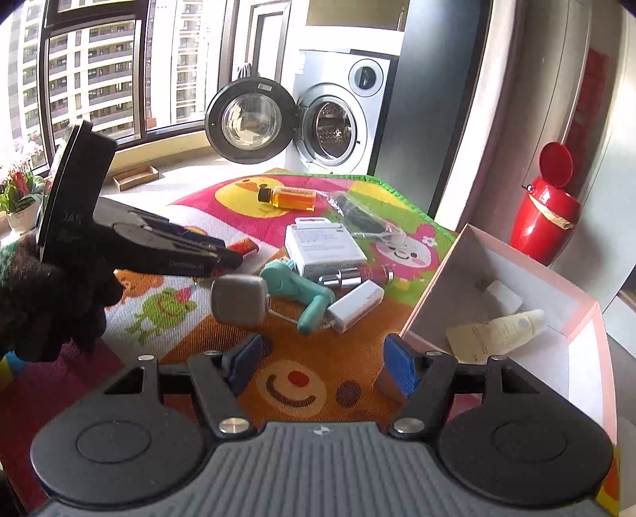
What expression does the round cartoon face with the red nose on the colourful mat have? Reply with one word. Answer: Smiling
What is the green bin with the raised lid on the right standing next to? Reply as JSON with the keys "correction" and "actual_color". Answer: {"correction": "The bin with the raised lid is not green", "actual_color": "red"}
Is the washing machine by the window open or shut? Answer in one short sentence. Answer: Its round door is swung wide open.
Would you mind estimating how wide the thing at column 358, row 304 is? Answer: Roughly 0.025 m
